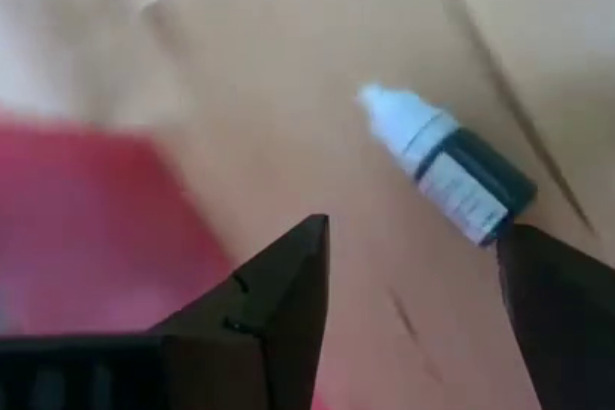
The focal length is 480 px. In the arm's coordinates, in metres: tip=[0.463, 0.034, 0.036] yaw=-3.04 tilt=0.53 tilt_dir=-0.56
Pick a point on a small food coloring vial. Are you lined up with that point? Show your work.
Small food coloring vial: pixel (449, 165)
Spot straight below the gripper: (444, 225)
Error right in the image: about 0.007 m
Error up in the image: about 0.016 m
Image right, in the arm's axes = (cos(yaw), sin(yaw)) = (cos(-3.04), sin(-3.04)) = (-0.995, -0.101)
Image up, in the arm's axes = (-sin(yaw), cos(yaw)) = (0.101, -0.995)
Move = error right * image right + error up * image up = 0.007 * (-0.995, -0.101) + 0.016 * (0.101, -0.995) = (-0.005, -0.017) m
Goal = tip + move = (0.463, 0.034) + (-0.005, -0.017) = (0.458, 0.017) m
Length of the move = sqrt((-0.005)^2 + (-0.017)^2) = 0.018 m
Lined up (within 0.02 m)? 0.018 < 0.02, so yes
